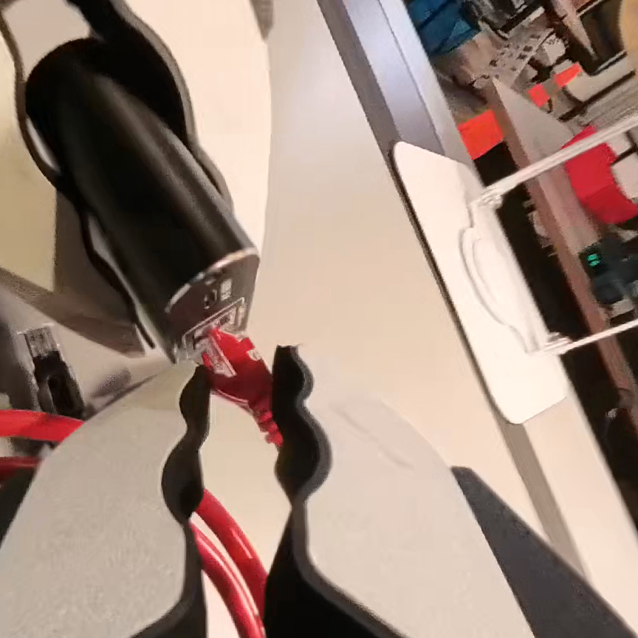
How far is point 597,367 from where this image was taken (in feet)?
5.33

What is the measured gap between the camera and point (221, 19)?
12.4cm

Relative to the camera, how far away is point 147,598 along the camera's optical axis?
67mm

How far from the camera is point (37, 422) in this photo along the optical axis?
0.13 meters

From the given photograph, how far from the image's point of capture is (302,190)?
0.35m

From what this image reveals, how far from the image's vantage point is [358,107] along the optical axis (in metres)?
0.46

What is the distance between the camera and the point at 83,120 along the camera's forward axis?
11.2cm

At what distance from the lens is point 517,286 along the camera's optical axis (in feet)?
1.79

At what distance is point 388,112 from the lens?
1.647 ft

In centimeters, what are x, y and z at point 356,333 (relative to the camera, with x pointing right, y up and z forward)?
(1.8, -1.1, 32.7)
